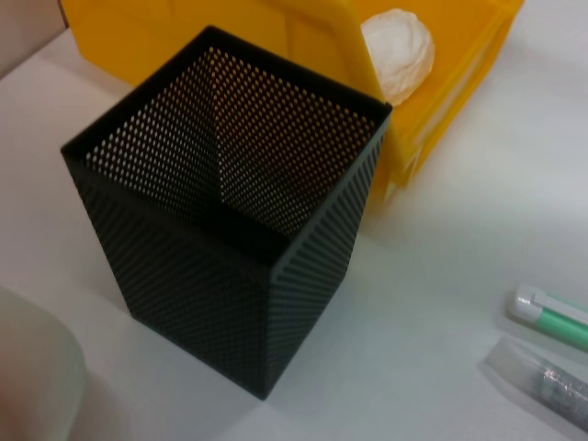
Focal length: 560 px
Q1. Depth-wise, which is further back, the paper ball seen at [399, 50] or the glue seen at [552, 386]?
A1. the paper ball

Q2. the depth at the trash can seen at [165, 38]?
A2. 26.6 centimeters

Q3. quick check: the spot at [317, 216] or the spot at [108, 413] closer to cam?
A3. the spot at [317, 216]

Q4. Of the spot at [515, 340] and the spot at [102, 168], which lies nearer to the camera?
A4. the spot at [102, 168]

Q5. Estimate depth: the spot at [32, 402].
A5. 20.3 centimeters

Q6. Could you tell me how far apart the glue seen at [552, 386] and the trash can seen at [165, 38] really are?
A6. 23.0 centimeters

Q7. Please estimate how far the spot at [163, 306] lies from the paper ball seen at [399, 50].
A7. 17.9 centimeters

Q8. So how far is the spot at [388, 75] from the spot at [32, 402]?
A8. 22.0 centimeters

